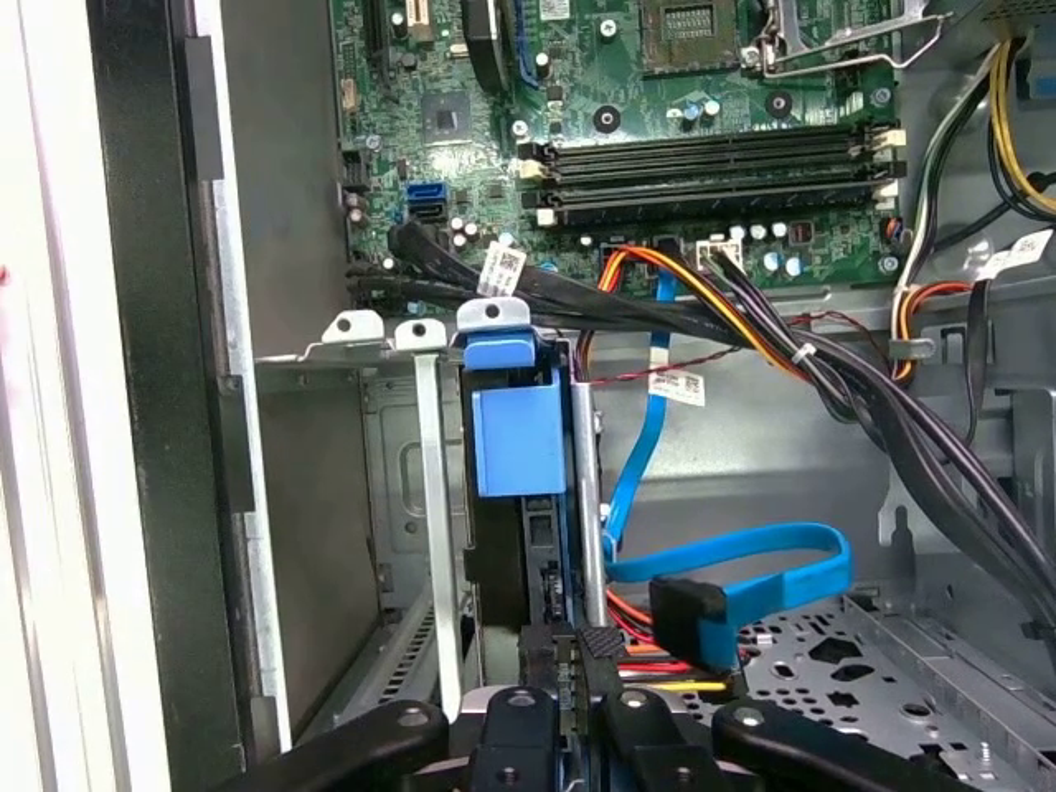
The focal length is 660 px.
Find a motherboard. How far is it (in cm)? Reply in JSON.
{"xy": [563, 131], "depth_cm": 29.2}
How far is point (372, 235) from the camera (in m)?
0.297
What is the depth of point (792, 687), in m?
0.240
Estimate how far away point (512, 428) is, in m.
0.158
